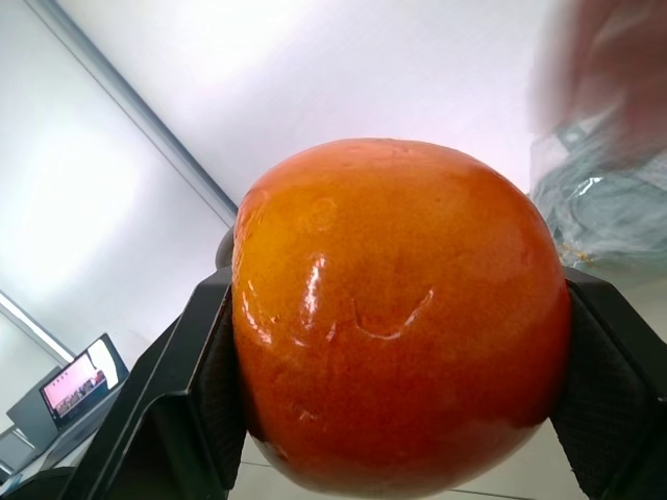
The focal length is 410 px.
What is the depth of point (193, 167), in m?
1.109
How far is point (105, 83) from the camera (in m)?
1.009
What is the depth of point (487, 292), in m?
0.061
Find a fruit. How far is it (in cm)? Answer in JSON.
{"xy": [396, 314], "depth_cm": 5.9}
